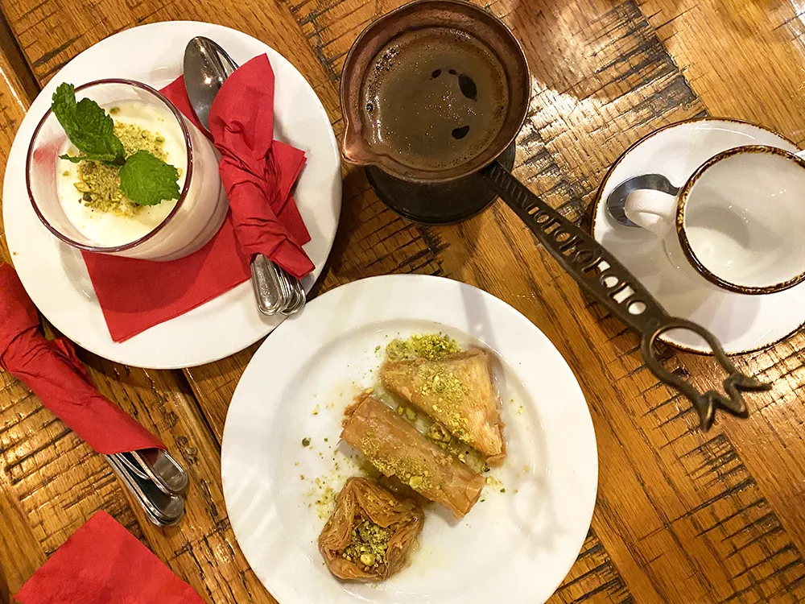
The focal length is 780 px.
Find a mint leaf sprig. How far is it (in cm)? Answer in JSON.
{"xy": [110, 150], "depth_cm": 37.3}
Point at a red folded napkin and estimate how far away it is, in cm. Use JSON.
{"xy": [242, 224], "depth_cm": 38.3}
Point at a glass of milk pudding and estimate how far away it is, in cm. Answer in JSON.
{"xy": [129, 218], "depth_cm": 38.9}
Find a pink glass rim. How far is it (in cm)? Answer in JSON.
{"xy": [178, 202], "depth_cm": 36.6}
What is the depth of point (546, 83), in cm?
43.1
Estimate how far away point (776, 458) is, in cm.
42.4
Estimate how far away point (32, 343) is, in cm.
42.2
